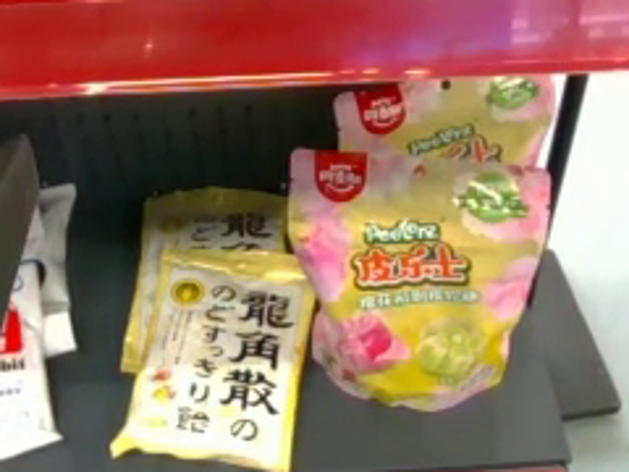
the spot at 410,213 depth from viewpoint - 58cm
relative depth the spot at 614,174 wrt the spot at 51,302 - 94cm
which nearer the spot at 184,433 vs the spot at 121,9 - The spot at 121,9
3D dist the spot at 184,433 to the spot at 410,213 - 23cm
